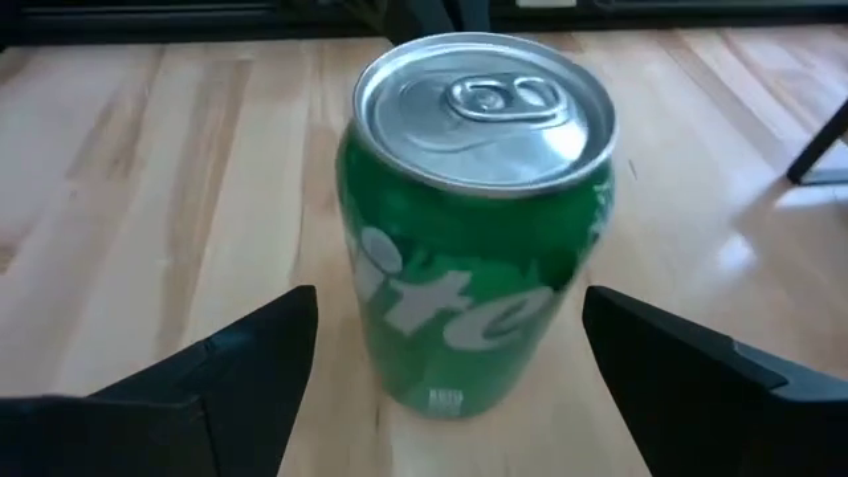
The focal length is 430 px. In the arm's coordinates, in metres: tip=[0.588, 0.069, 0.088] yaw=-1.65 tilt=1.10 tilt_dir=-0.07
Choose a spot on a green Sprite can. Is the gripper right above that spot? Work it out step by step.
Green Sprite can: at (475, 167)
Where the gripper would land: (462, 309)
Offset right in the picture: about 0.000 m
Offset up in the picture: about 0.007 m
Picture right, in the arm's axes = (cos(yaw), sin(yaw)) = (cos(-1.65), sin(-1.65)) = (-0.079, -0.997)
Picture up, in the arm's axes = (-sin(yaw), cos(yaw)) = (0.997, -0.079)
Move = offset right * picture right + offset up * picture up = 0.000 * (-0.079, -0.997) + 0.007 * (0.997, -0.079) = (0.007, -0.001) m
Target = tip + move = (0.588, 0.069) + (0.007, -0.001) = (0.595, 0.068) m
Distance to move = sqrt(0.007^2 + (-0.001)^2) = 0.007 m
Lined up (within 0.02 m)? 0.007 < 0.02, so yes
